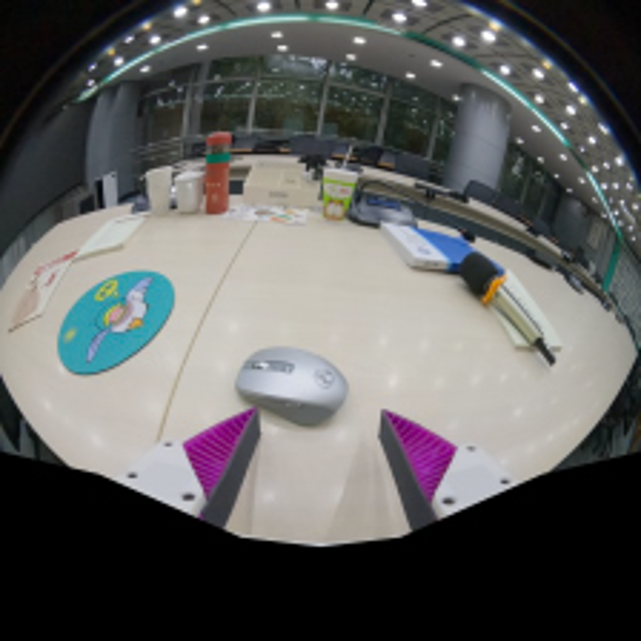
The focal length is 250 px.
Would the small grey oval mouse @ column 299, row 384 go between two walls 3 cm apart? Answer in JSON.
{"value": false}
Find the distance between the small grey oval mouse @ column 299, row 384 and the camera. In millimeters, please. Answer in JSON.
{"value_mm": 201}
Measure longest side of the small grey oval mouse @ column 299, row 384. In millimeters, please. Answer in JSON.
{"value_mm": 89}
